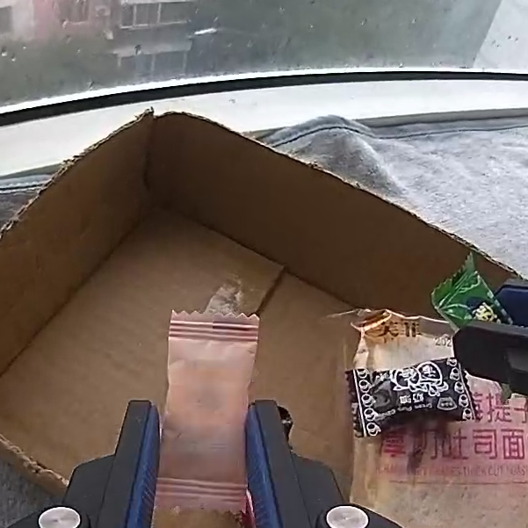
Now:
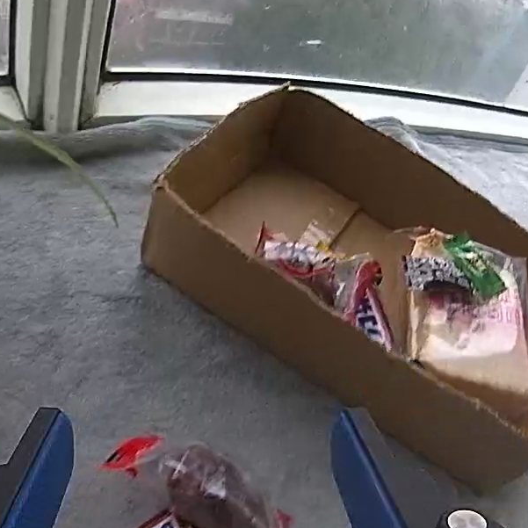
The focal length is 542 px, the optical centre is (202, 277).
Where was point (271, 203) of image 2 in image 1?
[150, 284]
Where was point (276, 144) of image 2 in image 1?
[156, 191]
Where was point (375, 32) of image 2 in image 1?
[294, 3]
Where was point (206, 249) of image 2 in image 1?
out of view
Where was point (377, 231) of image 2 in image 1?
[310, 305]
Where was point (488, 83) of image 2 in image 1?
[461, 45]
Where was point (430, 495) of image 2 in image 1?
on the gripper
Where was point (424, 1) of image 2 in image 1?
out of view
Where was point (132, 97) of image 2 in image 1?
out of view
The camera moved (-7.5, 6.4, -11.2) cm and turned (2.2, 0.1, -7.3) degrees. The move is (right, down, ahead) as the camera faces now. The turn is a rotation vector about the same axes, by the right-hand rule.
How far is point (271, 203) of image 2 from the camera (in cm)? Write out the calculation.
Match in image 1: (150, 284)
Lens distortion: small
With the camera's turn undone = (150, 284) rotated by (-2.2, -0.1, 7.3) degrees = (147, 298)
Disparity in x = 147 - 271 = -124 px
Pixels from centre = 147 - 202 = -55 px
Depth = (focal length × move right - pixels from centre × move ahead) / disparity = (542 × (-7.5) - (-55) × (-11.2)) / (-124) = (-4065 - 616) / (-124) = -4681 / (-124) = 37.8 cm
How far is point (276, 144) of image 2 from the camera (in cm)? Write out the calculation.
Match in image 1: (156, 191)
Lens distortion: small
With the camera's turn undone = (156, 191) rotated by (-2.2, -0.1, 7.3) degrees = (165, 207)
Disparity in x = 165 - 276 = -111 px
Pixels from centre = 165 - 202 = -37 px
Depth = (focal length × move right - pixels from centre × move ahead) / disparity = (542 × (-7.5) - (-37) × (-11.2)) / (-111) = (-4065 - 414.4) / (-111) = -4479.4 / (-111) = 40.4 cm
